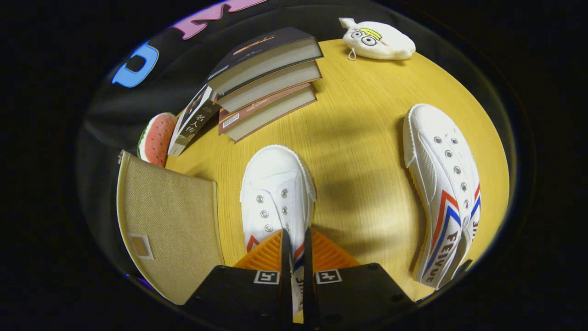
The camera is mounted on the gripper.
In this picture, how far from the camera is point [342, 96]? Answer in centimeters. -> approx. 20.9 centimeters
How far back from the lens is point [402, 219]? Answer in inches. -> approx. 5.1 inches
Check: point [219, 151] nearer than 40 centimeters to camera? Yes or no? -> yes
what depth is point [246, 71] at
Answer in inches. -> approx. 5.7 inches
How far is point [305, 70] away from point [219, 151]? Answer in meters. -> approx. 0.232 meters
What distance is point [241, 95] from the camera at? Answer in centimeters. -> approx. 18.7 centimeters
